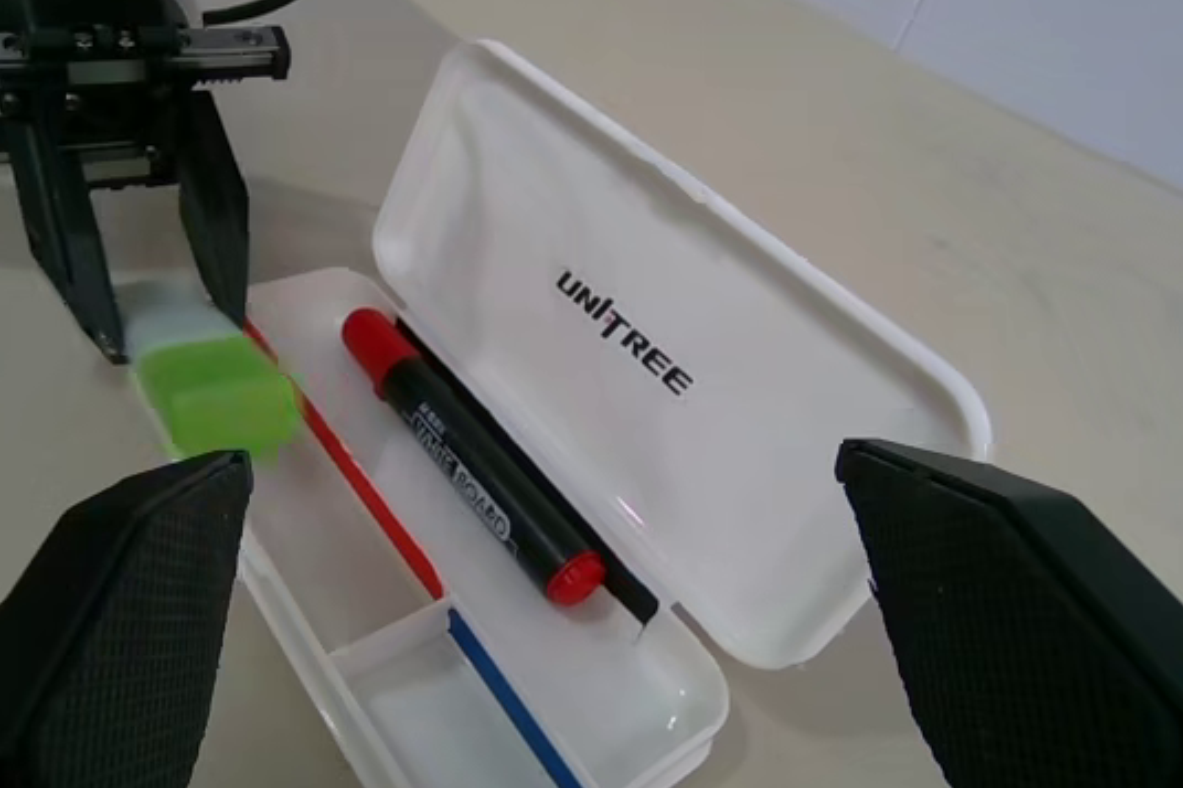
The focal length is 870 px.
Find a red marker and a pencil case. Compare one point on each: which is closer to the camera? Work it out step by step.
Red marker: at (469, 464), depth ≈ 26.1 cm
Pencil case: at (669, 718), depth ≈ 22.6 cm
Comparison: 22.6 < 26.1
Answer: pencil case
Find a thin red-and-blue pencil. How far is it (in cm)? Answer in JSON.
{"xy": [371, 497], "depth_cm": 25.4}
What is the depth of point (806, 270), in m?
0.20
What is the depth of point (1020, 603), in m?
0.07
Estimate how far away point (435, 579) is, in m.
0.23
